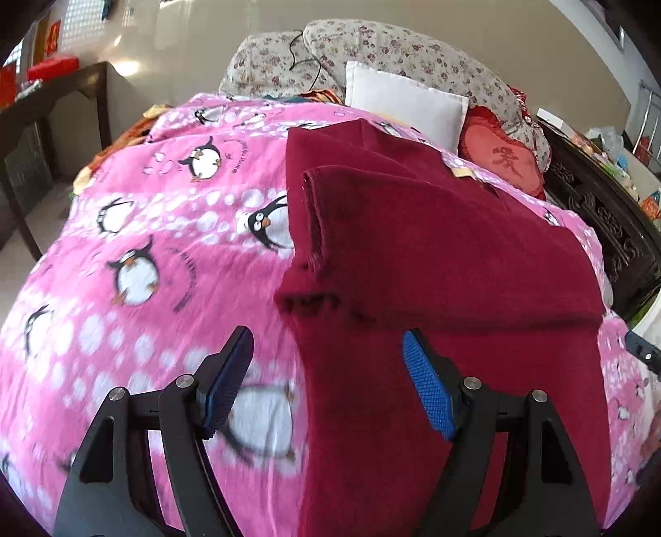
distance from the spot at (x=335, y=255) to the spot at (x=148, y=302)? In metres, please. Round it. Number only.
0.12
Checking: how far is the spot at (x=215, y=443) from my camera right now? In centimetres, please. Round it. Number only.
10
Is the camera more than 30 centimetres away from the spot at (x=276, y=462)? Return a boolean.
False
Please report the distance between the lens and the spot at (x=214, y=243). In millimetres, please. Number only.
169
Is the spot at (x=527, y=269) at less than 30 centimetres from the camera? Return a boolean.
True
